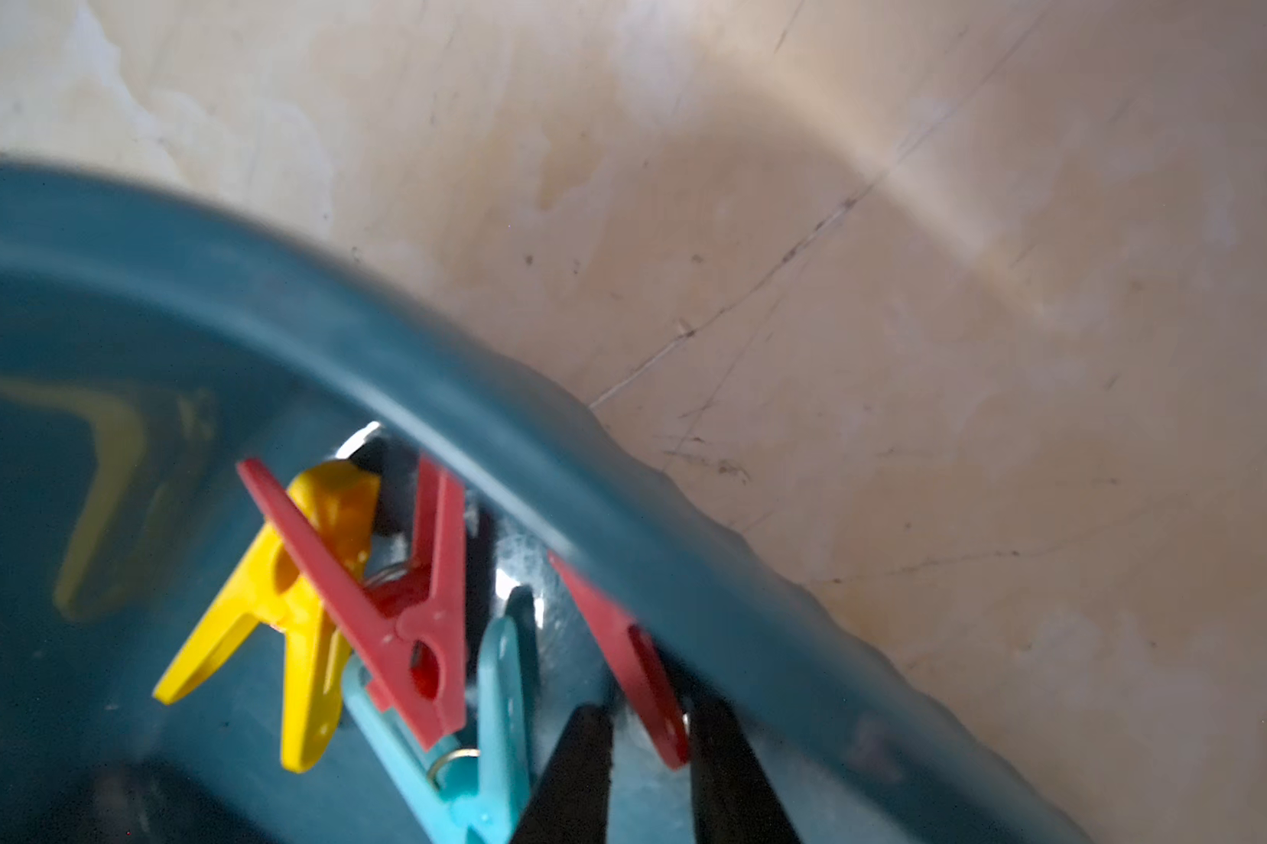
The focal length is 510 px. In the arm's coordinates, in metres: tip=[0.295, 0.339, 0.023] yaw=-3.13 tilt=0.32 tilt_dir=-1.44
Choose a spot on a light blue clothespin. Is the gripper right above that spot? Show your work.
Light blue clothespin: at (498, 715)
Spot straight below the gripper: (644, 745)
Gap right in the image ~ -0.028 m
Gap up in the image ~ 0.005 m
Image right, in the arm's axes = (cos(yaw), sin(yaw)) = (cos(-3.13), sin(-3.13)) = (-1.000, -0.012)
Image up, in the arm's axes = (-sin(yaw), cos(yaw)) = (0.012, -1.000)
Move = gap right * image right + gap up * image up = -0.028 * (-1.000, -0.012) + 0.005 * (0.012, -1.000) = (0.028, -0.005) m
Goal = tip + move = (0.295, 0.339) + (0.028, -0.005) = (0.323, 0.334) m
Distance to move = sqrt(0.028**2 + (-0.005)**2) = 0.028 m
Lined up (within 0.02 m)? 0.028 >= 0.02, so no
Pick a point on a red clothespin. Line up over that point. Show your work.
Red clothespin: at (641, 676)
Spot straight below the gripper: (644, 745)
Gap right in the image ~ -0.001 m
Gap up in the image ~ 0.016 m
Image right, in the arm's axes = (cos(yaw), sin(yaw)) = (cos(-3.13), sin(-3.13)) = (-1.000, -0.012)
Image up, in the arm's axes = (-sin(yaw), cos(yaw)) = (0.012, -1.000)
Move = gap right * image right + gap up * image up = -0.001 * (-1.000, -0.012) + 0.016 * (0.012, -1.000) = (0.001, -0.016) m
Goal = tip + move = (0.295, 0.339) + (0.001, -0.016) = (0.296, 0.323) m
Distance to move = sqrt(0.001**2 + (-0.016)**2) = 0.016 m
Lined up before the move (within 0.02 m)? 0.016 < 0.02, so yes
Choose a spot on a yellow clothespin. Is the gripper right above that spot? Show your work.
Yellow clothespin: at (302, 603)
Spot straight below the gripper: (644, 745)
Gap right in the image ~ -0.060 m
Gap up in the image ~ 0.027 m
Image right, in the arm's axes = (cos(yaw), sin(yaw)) = (cos(-3.13), sin(-3.13)) = (-1.000, -0.012)
Image up, in the arm's axes = (-sin(yaw), cos(yaw)) = (0.012, -1.000)
Move = gap right * image right + gap up * image up = -0.060 * (-1.000, -0.012) + 0.027 * (0.012, -1.000) = (0.060, -0.026) m
Goal = tip + move = (0.295, 0.339) + (0.060, -0.026) = (0.355, 0.313) m
Distance to move = sqrt(0.060**2 + (-0.026)**2) = 0.065 m
Lined up (within 0.02 m)? 0.065 >= 0.02, so no
